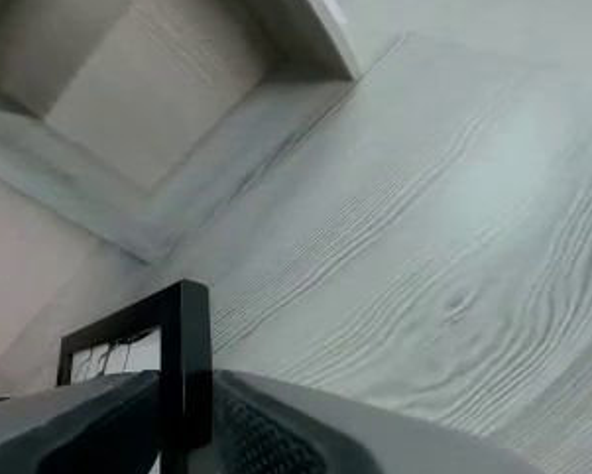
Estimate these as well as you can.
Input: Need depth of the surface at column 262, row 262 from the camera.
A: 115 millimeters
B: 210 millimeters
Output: B
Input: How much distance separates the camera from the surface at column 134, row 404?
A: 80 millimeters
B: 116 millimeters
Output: A
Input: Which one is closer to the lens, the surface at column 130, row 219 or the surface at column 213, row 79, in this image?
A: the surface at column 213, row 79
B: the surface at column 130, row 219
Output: B
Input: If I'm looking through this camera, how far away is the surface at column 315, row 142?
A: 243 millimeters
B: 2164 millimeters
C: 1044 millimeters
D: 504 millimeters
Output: A
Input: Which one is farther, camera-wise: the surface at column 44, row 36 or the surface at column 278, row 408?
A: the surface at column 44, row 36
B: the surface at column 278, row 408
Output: A
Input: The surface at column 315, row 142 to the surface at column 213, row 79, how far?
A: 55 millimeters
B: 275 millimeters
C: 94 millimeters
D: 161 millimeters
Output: D
